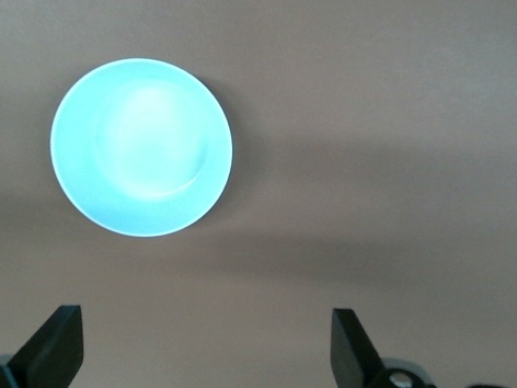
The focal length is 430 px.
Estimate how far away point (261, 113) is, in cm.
32.3
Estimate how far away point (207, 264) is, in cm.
34.3
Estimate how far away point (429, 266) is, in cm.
35.0
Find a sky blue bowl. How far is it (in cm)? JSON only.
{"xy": [142, 138], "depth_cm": 31.8}
